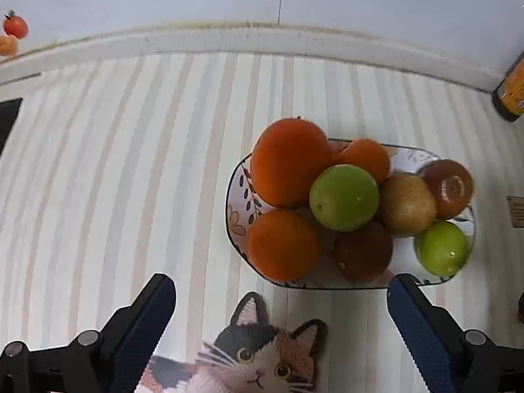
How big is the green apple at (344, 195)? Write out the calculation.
Actual span ≈ 5.2 cm
Edges: (344, 164), (344, 232)
Span in pixels = 232 - 164 = 68 px
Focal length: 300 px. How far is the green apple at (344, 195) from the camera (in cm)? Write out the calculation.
Distance = focal length × actual span / span in pixels = 300 × 5.2 / 68 = 22.9 cm
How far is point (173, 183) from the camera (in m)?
0.308
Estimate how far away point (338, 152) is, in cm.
27.9
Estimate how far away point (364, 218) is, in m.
0.224
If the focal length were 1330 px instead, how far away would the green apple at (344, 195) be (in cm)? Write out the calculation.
Distance = focal length × actual span / span in pixels = 1330 × 5.2 / 68 = 101.7 cm
